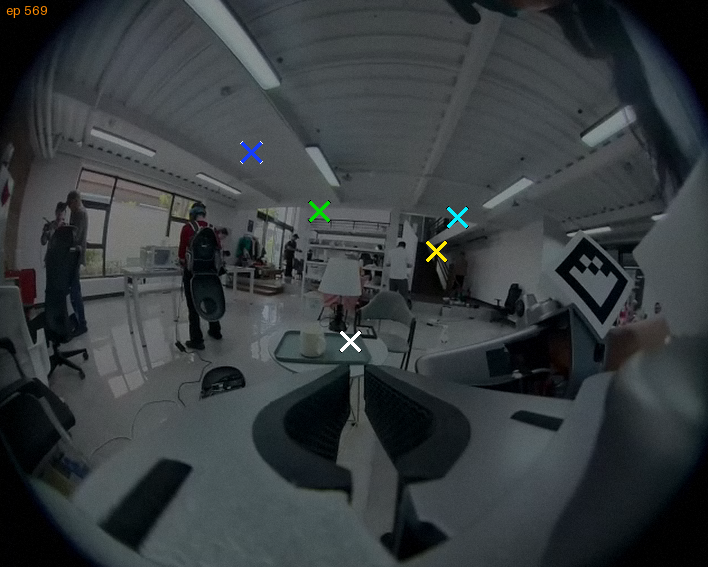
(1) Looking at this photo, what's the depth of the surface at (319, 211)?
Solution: Around 5.05 m.
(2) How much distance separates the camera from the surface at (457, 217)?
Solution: Around 3.94 m.
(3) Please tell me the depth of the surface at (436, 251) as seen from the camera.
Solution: Around 5.81 m.
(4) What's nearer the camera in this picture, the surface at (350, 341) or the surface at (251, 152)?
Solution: The surface at (350, 341).
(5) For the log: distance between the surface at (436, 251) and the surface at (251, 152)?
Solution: Around 6.10 m.
